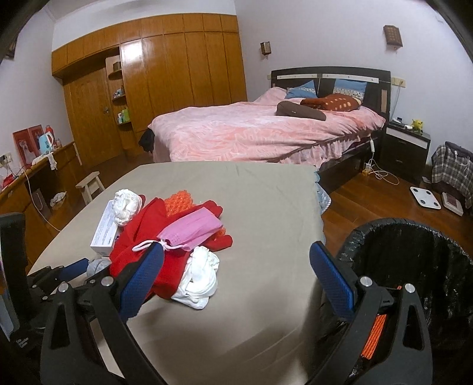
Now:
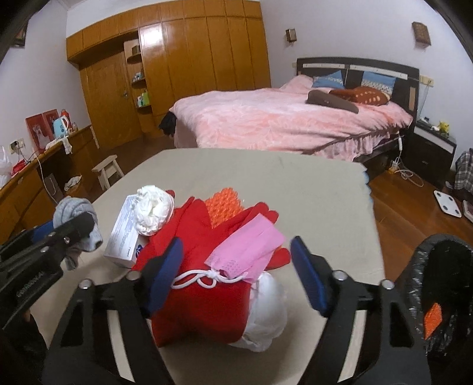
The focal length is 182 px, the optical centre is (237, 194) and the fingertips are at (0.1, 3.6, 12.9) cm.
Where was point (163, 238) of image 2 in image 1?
[133, 226]
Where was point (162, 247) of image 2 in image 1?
[132, 232]
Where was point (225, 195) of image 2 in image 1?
[180, 196]
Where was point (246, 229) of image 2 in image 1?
[190, 216]
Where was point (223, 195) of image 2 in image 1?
[178, 195]
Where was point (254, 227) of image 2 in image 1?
[196, 215]
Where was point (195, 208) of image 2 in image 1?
[157, 204]
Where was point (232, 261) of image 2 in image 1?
[174, 234]
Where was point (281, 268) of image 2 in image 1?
[224, 249]
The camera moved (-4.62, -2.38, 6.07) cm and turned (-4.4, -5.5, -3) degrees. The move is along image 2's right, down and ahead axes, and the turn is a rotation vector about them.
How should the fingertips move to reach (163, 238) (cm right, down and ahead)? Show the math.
Match in image 1: (133, 226)
Lens distortion: large, but it has little effect on this depth
Corrected for the turn = (133, 226) rotated by (4.4, 5.5, 3) degrees = (155, 206)
Shift in y = 206 - 238 = -32 px
Pixels from centre = 206 - 194 = 12 px
Depth = (focal length * move down - pixels from centre * move ahead) / shift = (182 * (-2.38) - 12 * 6.07) / (-32) = (-433.16 - 72.84) / (-32) = -506 / (-32) = 15.8 cm
Right of the camera ≈ -6.9 cm
Down from the camera ≈ 4.2 cm
From the fingertips = (right, down, depth) - fingertips = (-6.9, 4.2, 15.8) - (0.1, 3.6, 12.9) = (-7.0, 0.6, 2.9) cm
Between the fingers? no
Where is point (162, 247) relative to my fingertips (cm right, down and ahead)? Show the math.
Match in image 1: (132, 232)
Lens distortion: large, but it has little effect on this depth
Corrected for the turn = (132, 232) rotated by (4.4, 5.5, 3) degrees = (154, 211)
Shift in y = 211 - 247 = -36 px
Pixels from centre = 211 - 194 = 17 px
Depth = (focal length * move down - pixels from centre * move ahead) / shift = (182 * (-2.38) - 17 * 6.07) / (-36) = (-433.16 - 103.19) / (-36) = -536.35 / (-36) = 14.9 cm
Right of the camera ≈ -6.7 cm
Down from the camera ≈ 4.8 cm
From the fingertips = (right, down, depth) - fingertips = (-6.7, 4.8, 14.9) - (0.1, 3.6, 12.9) = (-6.8, 1.2, 2.0) cm
Between the fingers? no
